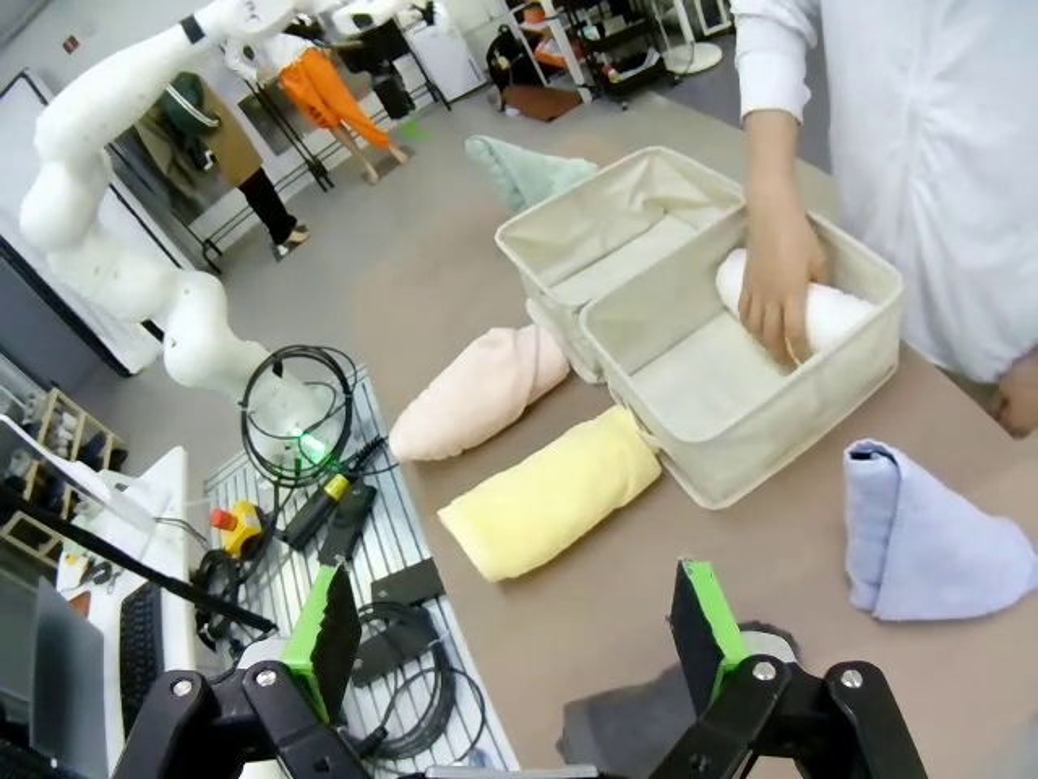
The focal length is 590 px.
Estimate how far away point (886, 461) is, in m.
0.340
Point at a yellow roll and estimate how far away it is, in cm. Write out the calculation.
Location: (531, 510)
Opposite edges: (465, 553), (644, 442)
Apparent size = √((644 - 465)² + (553 - 442)²) = 211 px
Real size ≈ 21.0 cm
Distance from the camera = focal length · real size / apparent size = 590 · 21.0 / 211 = 58.7 cm
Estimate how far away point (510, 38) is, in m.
3.371
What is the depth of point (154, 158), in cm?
320.4
